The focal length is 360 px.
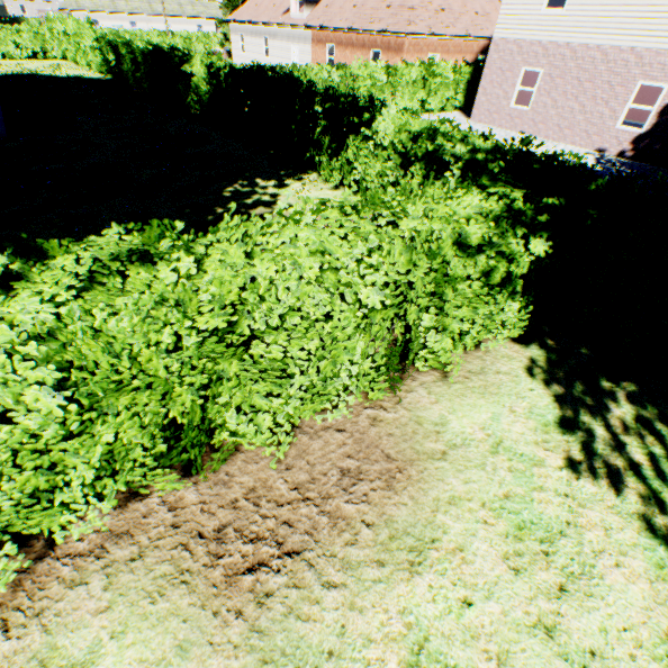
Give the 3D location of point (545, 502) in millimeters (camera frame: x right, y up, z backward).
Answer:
(2245, -1784, -3842)

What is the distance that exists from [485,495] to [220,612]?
2.78m

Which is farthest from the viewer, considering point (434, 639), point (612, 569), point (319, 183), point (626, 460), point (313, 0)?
point (313, 0)

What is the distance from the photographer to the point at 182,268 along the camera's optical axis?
111 inches

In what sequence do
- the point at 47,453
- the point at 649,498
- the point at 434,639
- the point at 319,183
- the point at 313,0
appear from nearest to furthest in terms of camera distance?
the point at 47,453
the point at 434,639
the point at 649,498
the point at 319,183
the point at 313,0

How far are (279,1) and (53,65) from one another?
64.6 feet

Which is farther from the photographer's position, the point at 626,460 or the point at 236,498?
the point at 626,460

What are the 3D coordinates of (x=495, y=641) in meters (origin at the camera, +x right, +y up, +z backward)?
(1.31, -2.50, -2.90)

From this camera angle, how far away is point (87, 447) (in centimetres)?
269

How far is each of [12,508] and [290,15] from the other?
38075 mm

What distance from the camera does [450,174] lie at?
23.1 ft

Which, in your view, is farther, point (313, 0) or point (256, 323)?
point (313, 0)

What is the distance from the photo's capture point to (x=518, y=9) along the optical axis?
1692 centimetres

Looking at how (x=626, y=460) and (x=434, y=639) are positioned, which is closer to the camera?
(x=434, y=639)

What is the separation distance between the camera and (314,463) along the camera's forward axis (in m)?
3.99

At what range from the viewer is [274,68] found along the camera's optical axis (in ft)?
49.4

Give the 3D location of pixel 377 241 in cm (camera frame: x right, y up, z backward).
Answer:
(38, 81, -319)

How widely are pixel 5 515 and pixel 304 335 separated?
2530 mm

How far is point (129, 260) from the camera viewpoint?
3.19 meters

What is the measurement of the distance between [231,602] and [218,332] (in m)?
2.29

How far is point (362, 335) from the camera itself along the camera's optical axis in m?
3.84

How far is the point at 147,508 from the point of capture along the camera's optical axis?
3.48 m

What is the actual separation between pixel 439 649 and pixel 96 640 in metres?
2.70
